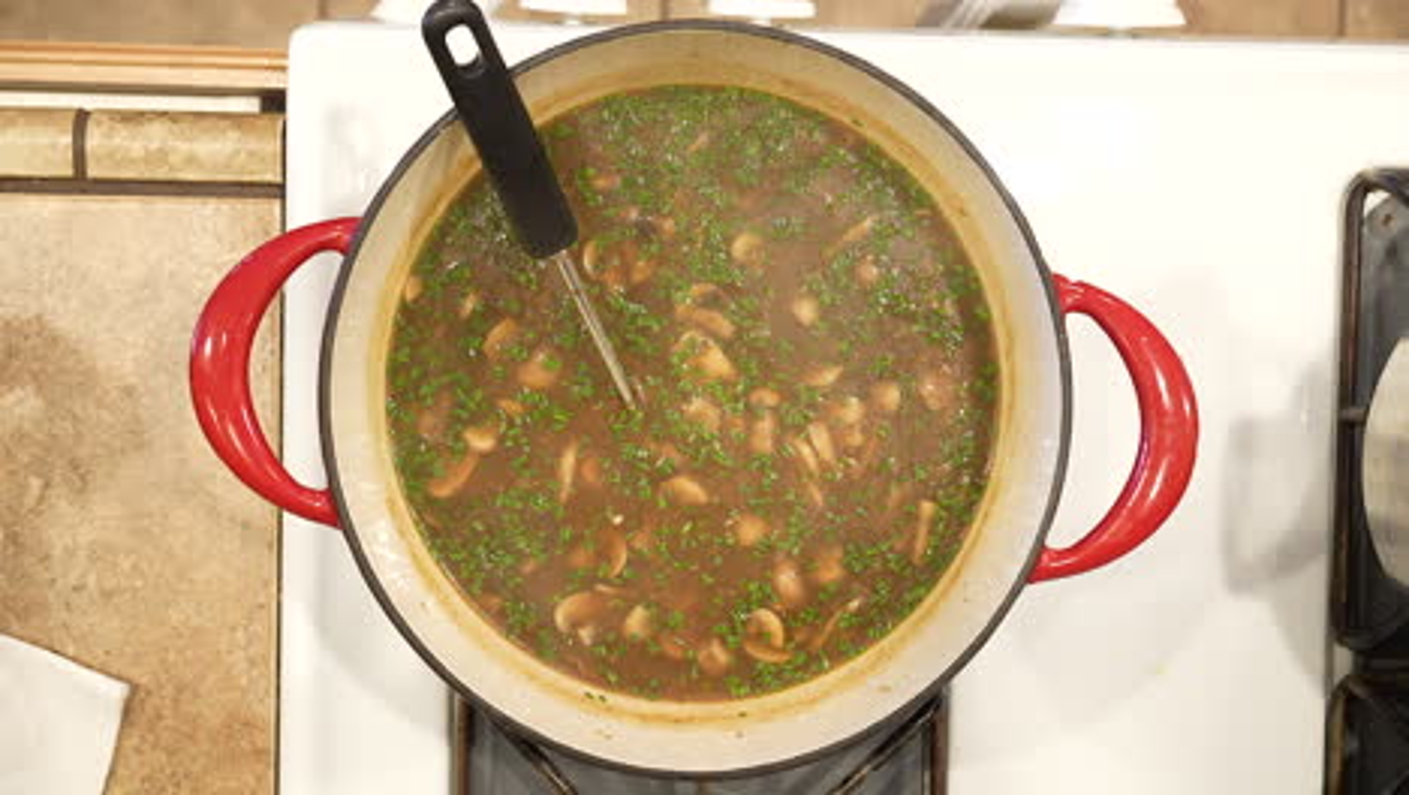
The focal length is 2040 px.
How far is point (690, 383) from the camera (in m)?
0.801
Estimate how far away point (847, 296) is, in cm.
79.7
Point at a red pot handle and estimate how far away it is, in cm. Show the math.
Pixel: (233, 365)
Edge pixels: (245, 483), (263, 245)
Apparent span = √((263 − 245)² + (483 − 245)²) = 239 px
Physical span ≈ 8.6 cm
Distance = focal length × physical span / apparent span = 2040 × 8.6 / 239 = 73.4 cm
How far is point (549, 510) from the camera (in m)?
0.803
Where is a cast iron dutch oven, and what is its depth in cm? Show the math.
Pixel: (832, 691)
Edge pixels: (191, 383), (1193, 438)
Apparent span = √((1193 − 191)² + (438 − 383)²) = 1004 px
Physical span ≈ 38.5 cm
Distance = focal length × physical span / apparent span = 2040 × 38.5 / 1004 = 78.2 cm
